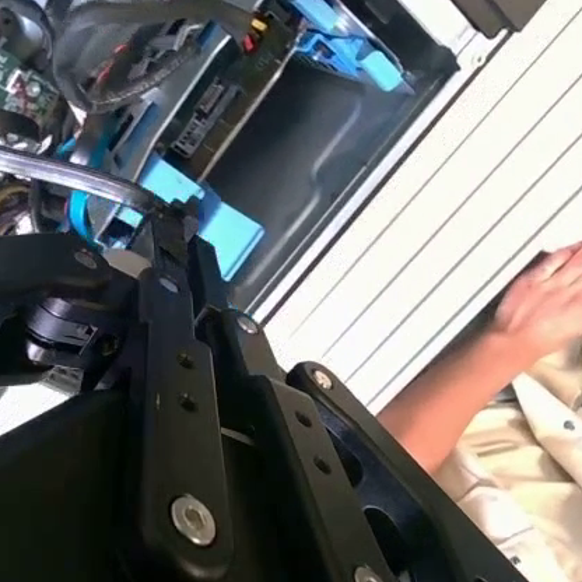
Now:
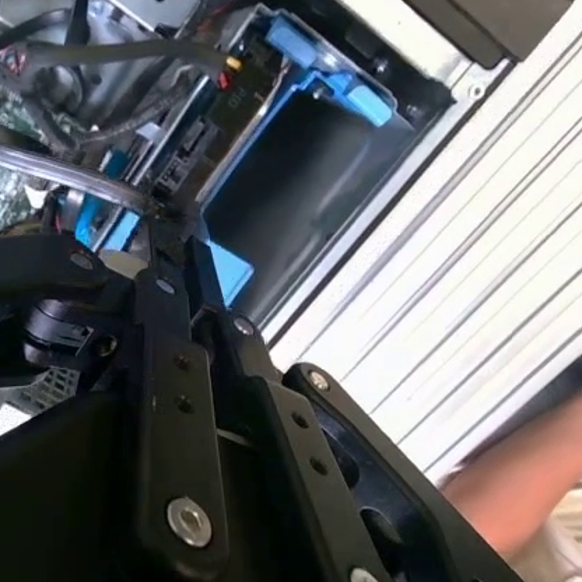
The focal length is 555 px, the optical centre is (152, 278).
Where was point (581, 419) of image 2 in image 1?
[487, 351]
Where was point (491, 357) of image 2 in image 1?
[424, 302]
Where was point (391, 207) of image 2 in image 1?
[395, 168]
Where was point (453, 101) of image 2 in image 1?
[458, 68]
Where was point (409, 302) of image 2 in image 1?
[357, 255]
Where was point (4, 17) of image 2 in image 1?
out of view
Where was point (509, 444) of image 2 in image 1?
[433, 378]
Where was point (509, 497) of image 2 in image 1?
[431, 424]
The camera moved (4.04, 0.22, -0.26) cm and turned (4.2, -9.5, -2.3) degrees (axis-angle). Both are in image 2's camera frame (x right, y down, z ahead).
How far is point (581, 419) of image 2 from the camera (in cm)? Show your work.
Match in image 1: (487, 351)
Lens distortion: too large to triangulate
Depth ~ 47.5 cm
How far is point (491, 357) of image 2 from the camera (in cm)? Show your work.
Match in image 1: (424, 302)
Lens distortion: small
Corrected for the turn = (424, 302) rotated by (-4.2, 9.5, 2.3) degrees = (550, 362)
Parallax in x = 550 - 491 = 59 px
Pixels from centre = 550 - 152 = 398 px
Depth = (focal length * move right - pixels from centre * move ahead) / parallax = (555 * 4.04 - 398 * (-0.26)) / 59 = (2242.2 - (-103.48)) / 59 = 2345.68 / 59 = 39.8 cm
